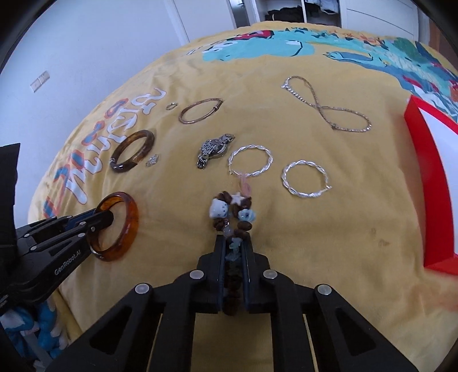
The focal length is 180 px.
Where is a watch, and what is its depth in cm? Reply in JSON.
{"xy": [213, 150], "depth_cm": 17.0}
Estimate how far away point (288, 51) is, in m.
0.299
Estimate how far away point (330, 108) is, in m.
0.172
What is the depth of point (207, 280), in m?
0.074
